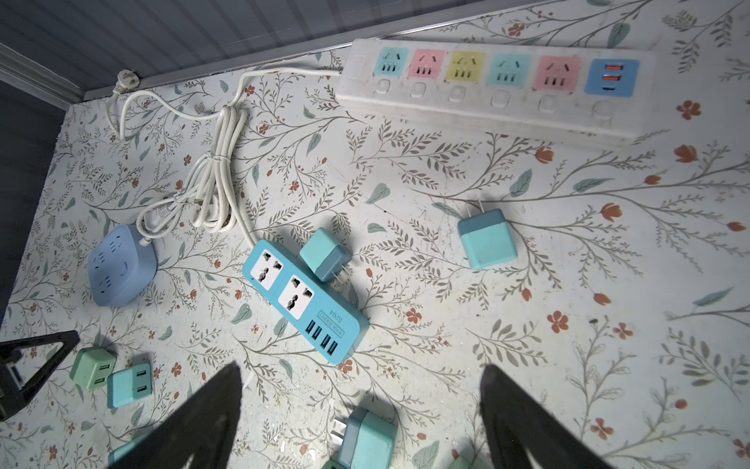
(1) Could you estimate how far the teal plug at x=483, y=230 is from the gripper's fingertips in each direction? Please give signed x, y, z in cm, where the axes are x forward, y right, z down.
Solution: (15.0, 11.4, -4.9)
